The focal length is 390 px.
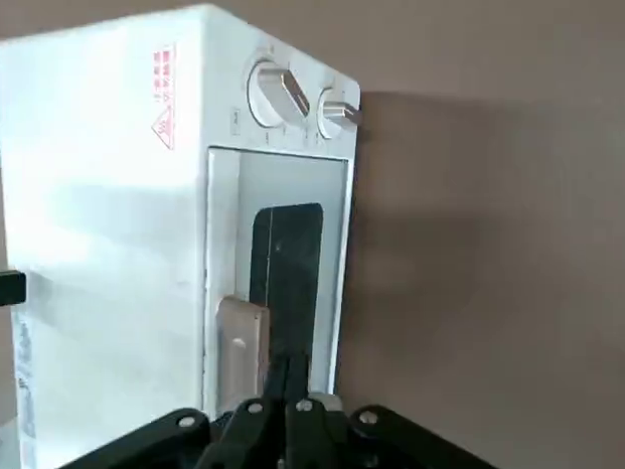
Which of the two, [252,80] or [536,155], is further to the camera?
[536,155]

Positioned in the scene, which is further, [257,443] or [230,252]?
[230,252]

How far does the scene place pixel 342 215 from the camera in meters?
0.330

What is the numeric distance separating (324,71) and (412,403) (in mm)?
289

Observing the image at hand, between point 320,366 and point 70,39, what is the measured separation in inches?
11.44

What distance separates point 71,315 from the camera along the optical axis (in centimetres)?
24.7

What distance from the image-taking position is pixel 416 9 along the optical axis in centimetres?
31.3

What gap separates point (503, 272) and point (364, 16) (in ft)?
0.799

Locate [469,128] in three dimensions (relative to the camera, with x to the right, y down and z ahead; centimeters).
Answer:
(12.2, -8.3, 30.3)

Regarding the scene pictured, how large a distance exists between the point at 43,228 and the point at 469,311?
0.318 metres

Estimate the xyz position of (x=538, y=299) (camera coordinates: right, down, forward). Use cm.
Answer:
(17.0, 4.9, 29.1)

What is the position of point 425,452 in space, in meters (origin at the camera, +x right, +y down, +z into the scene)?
(0.026, 0.050, 0.088)

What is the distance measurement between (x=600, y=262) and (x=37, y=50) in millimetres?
391

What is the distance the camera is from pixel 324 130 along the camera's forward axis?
27.3cm

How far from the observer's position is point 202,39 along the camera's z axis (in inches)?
6.84

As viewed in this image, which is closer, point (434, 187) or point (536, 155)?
point (536, 155)

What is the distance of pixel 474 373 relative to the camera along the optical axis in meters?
0.321

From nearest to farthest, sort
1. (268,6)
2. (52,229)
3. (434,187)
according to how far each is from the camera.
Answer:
(52,229)
(434,187)
(268,6)

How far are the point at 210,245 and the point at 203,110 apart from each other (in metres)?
0.064

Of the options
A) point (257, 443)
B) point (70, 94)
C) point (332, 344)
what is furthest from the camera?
point (332, 344)

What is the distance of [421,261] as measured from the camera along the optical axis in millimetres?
333

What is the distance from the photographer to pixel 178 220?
190mm

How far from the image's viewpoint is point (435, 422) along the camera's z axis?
0.342 meters
